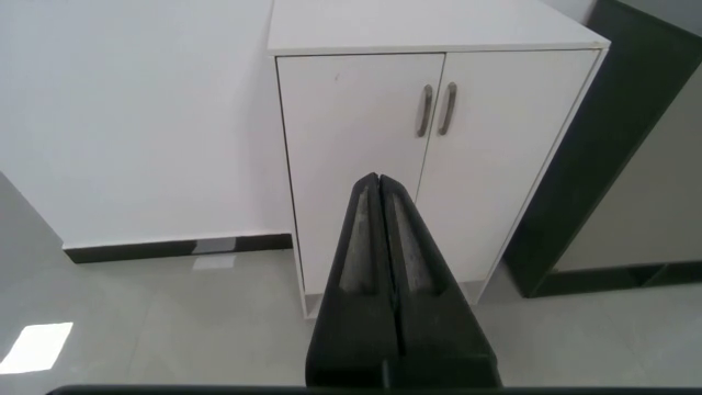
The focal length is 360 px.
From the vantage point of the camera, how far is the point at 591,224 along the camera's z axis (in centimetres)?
82.1

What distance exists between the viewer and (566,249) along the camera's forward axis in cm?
88.1

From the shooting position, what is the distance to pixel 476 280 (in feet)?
3.125

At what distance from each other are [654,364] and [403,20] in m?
1.058

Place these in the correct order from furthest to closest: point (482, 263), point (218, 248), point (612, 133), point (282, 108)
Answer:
1. point (218, 248)
2. point (482, 263)
3. point (612, 133)
4. point (282, 108)

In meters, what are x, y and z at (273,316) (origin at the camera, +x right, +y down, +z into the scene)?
(-0.206, 0.313, 0.988)

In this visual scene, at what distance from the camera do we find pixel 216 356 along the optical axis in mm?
903

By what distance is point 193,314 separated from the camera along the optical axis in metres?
0.980

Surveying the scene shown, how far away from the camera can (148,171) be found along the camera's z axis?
88.4 centimetres

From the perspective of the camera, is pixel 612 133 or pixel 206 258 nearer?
pixel 612 133

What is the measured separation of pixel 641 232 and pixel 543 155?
460 millimetres

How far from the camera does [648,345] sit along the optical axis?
3.112 feet

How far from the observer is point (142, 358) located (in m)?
0.891

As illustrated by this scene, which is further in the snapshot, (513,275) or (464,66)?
(513,275)

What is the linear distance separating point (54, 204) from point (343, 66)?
890mm

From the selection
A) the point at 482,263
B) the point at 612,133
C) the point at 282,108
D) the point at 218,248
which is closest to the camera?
the point at 282,108

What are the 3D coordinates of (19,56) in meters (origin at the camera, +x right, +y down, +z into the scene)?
(-0.620, -0.277, 0.669)

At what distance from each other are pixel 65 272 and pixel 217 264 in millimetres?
445

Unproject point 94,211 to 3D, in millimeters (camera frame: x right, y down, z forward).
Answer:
(-678, 21, 951)

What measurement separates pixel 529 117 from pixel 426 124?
18.6cm

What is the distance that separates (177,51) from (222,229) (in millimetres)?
530

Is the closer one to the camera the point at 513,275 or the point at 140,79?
the point at 140,79

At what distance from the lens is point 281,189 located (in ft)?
3.242
